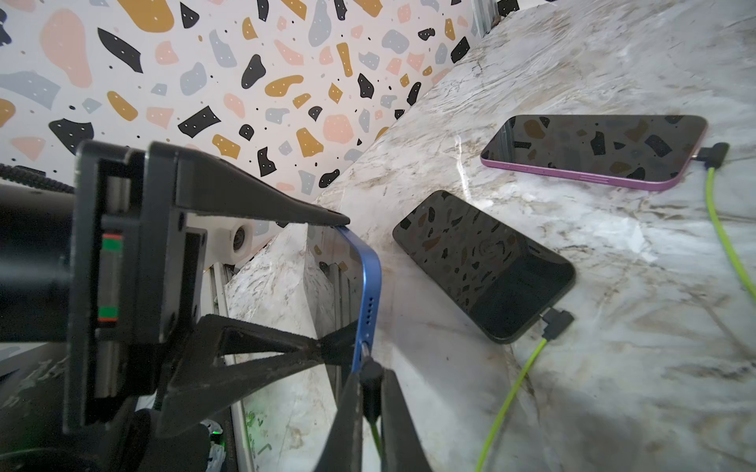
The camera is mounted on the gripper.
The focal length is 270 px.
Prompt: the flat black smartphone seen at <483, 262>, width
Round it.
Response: around 7 cm

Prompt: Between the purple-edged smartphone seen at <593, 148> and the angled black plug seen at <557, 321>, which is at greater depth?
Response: the purple-edged smartphone

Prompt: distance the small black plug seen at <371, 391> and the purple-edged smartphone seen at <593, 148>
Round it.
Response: around 25 cm

